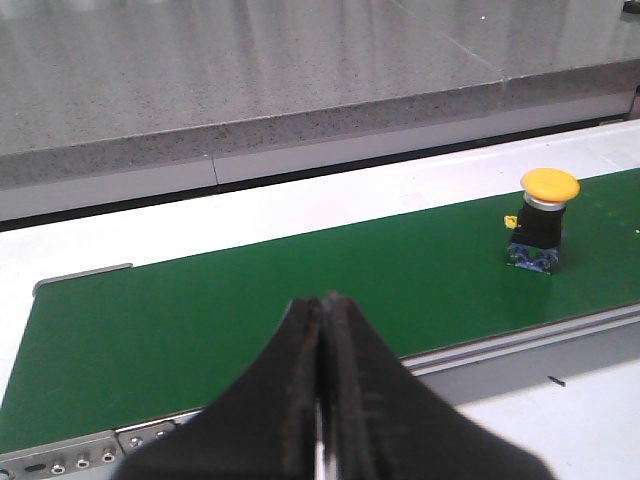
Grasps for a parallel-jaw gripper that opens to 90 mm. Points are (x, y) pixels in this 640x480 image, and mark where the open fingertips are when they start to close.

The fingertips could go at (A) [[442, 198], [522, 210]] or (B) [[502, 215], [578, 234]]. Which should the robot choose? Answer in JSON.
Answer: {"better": "B", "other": "finger_hits_object"}

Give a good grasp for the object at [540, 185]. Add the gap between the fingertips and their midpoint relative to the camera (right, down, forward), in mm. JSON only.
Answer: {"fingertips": [[499, 207], [587, 225]], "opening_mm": 60, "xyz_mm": [165, -1, 367]}

